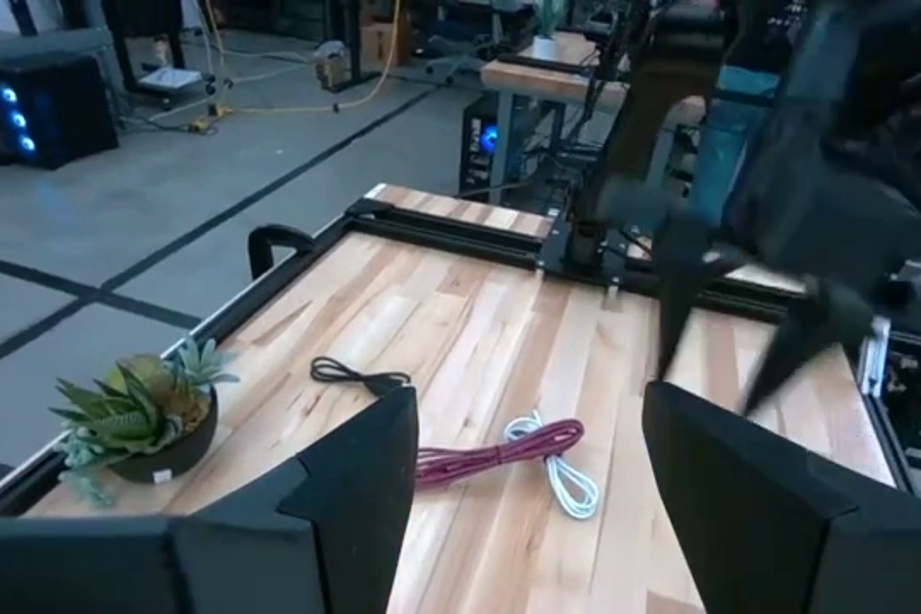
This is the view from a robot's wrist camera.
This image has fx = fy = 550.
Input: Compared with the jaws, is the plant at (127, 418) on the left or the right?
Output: Left.
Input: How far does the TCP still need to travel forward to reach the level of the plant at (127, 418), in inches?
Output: 10 inches.
